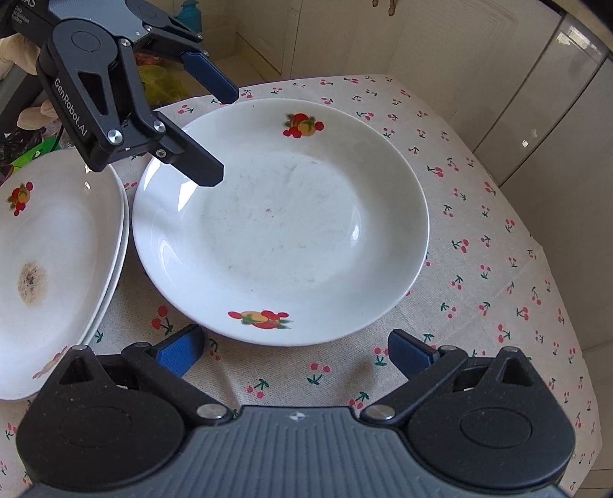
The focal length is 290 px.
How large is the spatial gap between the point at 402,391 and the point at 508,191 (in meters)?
0.532

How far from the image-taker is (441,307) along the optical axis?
0.572 feet

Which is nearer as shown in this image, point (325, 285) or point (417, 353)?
point (417, 353)

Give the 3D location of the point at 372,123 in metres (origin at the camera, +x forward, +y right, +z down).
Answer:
(0.242, 0.071, -0.133)

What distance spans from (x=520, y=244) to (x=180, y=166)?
0.921ft

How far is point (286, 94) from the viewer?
0.819ft

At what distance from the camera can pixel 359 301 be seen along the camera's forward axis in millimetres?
146

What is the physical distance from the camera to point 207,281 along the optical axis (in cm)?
15.3

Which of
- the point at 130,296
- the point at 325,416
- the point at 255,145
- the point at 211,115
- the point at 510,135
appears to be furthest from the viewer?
the point at 510,135

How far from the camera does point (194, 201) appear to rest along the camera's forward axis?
178 millimetres

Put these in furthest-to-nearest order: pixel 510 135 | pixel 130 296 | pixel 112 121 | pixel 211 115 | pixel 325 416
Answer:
1. pixel 510 135
2. pixel 211 115
3. pixel 130 296
4. pixel 112 121
5. pixel 325 416

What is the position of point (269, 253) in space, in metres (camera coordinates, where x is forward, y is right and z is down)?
(0.175, -0.017, -0.006)

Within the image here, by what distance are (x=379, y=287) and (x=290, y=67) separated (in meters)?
1.071

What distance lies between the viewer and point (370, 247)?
17.9 cm

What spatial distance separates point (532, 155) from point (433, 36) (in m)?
0.300

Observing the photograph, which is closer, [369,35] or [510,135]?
[510,135]

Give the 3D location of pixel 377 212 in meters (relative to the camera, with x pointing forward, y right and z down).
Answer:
(0.185, 0.054, -0.034)

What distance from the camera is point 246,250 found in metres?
0.174

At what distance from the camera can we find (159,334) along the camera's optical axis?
14.7 cm

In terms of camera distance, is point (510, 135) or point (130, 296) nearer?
point (130, 296)

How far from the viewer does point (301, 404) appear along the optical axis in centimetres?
14.1

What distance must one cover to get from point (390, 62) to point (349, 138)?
527 mm

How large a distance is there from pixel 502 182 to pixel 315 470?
57.2cm
